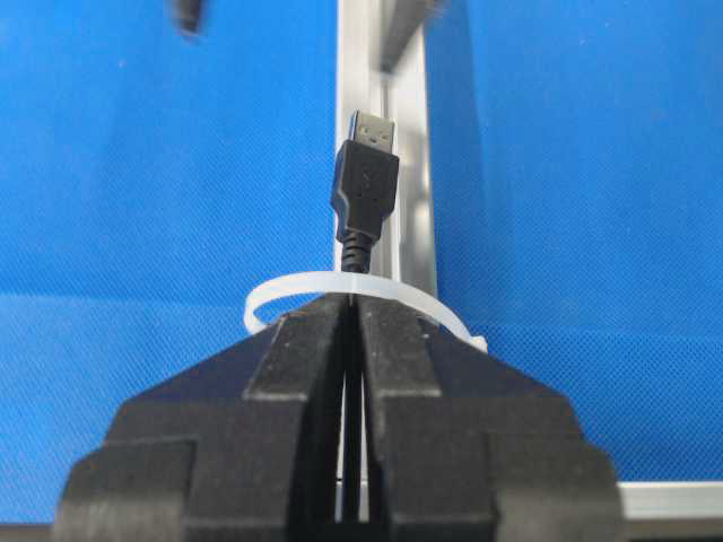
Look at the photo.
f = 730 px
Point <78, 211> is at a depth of 25.3 cm.
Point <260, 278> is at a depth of 24.2 cm.
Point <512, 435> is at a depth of 7.8 cm.
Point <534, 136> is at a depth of 27.1 cm.
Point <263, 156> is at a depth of 26.4 cm.
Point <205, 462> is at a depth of 7.3 cm.
